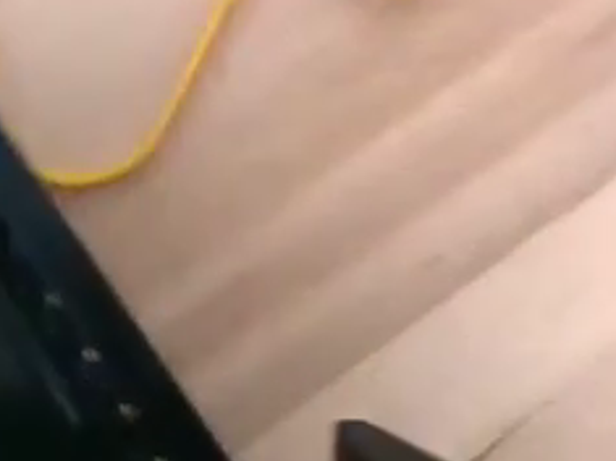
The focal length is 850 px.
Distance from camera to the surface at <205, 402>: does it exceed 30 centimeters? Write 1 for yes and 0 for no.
0

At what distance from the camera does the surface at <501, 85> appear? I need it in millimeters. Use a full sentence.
The estimated depth of the surface at <501, 85> from the camera is 141 millimeters.

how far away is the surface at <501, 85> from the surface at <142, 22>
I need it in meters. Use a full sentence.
The segment joining the surface at <142, 22> and the surface at <501, 85> has a length of 0.056 meters.

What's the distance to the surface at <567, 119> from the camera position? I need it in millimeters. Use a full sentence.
The surface at <567, 119> appears at a camera distance of 141 millimeters.

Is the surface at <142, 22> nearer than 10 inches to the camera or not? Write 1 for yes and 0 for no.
1

